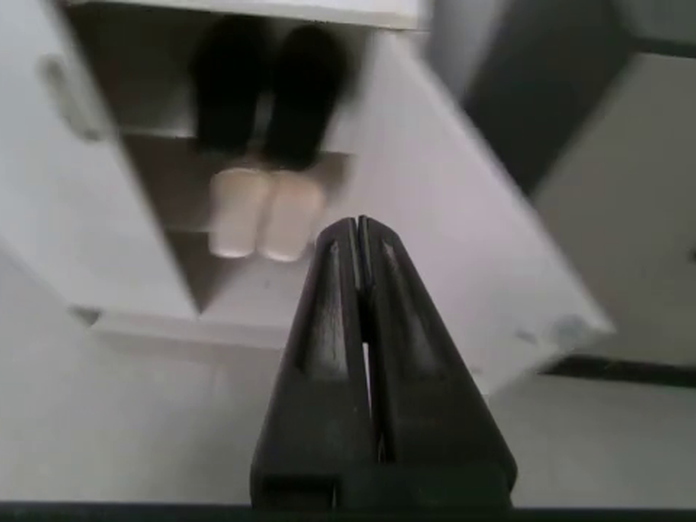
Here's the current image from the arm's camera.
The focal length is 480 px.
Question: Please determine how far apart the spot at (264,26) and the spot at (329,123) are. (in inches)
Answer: 6.1 in

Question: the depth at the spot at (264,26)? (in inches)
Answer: 24.1 in

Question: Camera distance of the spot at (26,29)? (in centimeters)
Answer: 39.7 cm

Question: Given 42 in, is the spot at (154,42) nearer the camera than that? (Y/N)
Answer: Y

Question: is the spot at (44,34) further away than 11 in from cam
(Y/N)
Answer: Y

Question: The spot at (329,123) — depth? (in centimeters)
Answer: 61.4 cm

